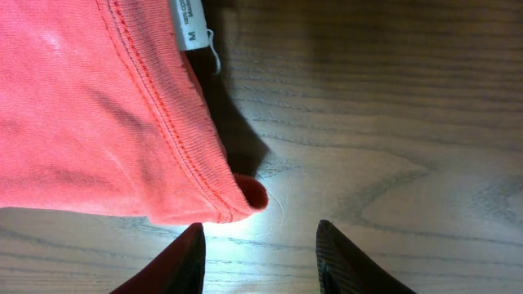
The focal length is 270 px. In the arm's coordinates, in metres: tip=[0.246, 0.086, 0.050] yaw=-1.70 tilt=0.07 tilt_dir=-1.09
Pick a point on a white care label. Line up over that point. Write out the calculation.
White care label: pixel (188, 15)
Going straight down, the gripper lands at: (253, 163)
Offset right in the image ≈ -0.028 m
Offset up in the image ≈ 0.076 m
Image right, in the arm's axes = (cos(yaw), sin(yaw)) = (cos(-1.70), sin(-1.70)) = (-0.129, -0.992)
Image up, in the arm's axes = (-sin(yaw), cos(yaw)) = (0.992, -0.129)
Move = offset right × image right + offset up × image up = -0.028 × (-0.129, -0.992) + 0.076 × (0.992, -0.129) = (0.079, 0.018) m
New position = tip + move = (0.246, 0.086) + (0.079, 0.018) = (0.325, 0.104) m
Distance to move = √(0.079² + 0.018²) = 0.081 m
Lined up already (within 0.02 m)? 0.081 ≥ 0.02, so no
